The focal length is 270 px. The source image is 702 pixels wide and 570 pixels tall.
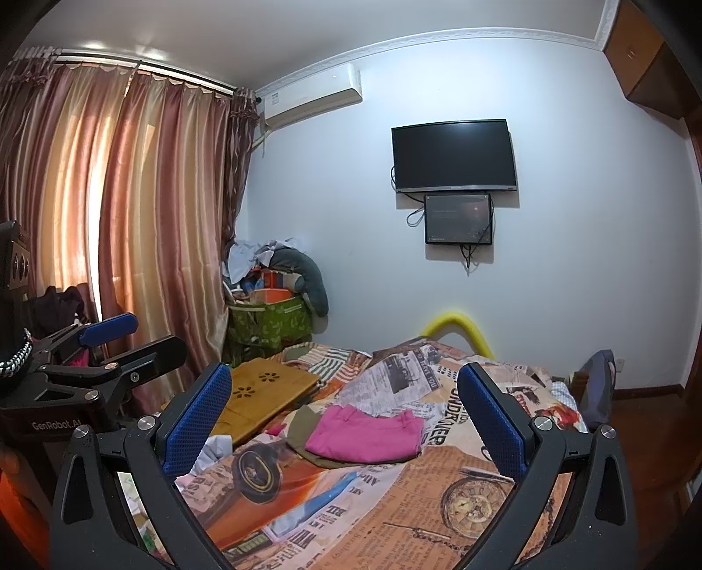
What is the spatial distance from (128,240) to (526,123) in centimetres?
251.6

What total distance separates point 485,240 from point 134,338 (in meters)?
2.104

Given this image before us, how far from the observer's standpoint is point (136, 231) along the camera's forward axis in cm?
128.1

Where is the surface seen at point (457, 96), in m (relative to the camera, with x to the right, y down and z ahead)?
(0.737, -1.256, 1.291)

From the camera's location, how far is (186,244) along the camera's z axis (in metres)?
1.619

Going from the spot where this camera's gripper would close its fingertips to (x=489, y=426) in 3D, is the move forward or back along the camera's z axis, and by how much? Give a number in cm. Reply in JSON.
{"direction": "back", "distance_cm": 5.2}

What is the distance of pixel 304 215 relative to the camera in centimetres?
199.2

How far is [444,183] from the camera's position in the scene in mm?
1406

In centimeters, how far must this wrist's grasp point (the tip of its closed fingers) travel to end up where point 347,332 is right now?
184.0

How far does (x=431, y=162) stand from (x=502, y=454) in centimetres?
165.0

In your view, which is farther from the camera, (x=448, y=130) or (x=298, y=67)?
(x=298, y=67)

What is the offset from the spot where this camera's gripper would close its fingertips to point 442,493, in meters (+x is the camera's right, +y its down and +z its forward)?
(0.168, 0.308, 0.212)

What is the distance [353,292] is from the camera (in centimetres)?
188.3

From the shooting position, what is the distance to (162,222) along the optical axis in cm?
148.0

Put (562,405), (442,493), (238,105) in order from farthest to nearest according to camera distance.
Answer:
(238,105), (562,405), (442,493)

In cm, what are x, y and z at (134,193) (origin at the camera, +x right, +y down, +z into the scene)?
(-131.6, -61.9, 124.7)

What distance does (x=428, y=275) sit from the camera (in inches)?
63.80

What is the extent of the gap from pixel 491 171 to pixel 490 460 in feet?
4.716

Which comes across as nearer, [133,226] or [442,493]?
[442,493]

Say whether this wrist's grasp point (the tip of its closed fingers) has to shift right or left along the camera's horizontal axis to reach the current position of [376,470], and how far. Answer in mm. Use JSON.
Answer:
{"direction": "right", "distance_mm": 61}

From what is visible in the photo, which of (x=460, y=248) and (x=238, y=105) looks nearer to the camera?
(x=460, y=248)

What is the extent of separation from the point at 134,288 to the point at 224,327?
2.328 feet

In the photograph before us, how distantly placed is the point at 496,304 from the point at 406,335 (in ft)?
2.054

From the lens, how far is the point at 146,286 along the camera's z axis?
134.1cm

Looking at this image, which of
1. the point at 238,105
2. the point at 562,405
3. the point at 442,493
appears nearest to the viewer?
the point at 442,493

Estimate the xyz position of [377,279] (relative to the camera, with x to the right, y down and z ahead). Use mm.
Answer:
(226, -80, 1789)

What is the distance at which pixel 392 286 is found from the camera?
68.65 inches
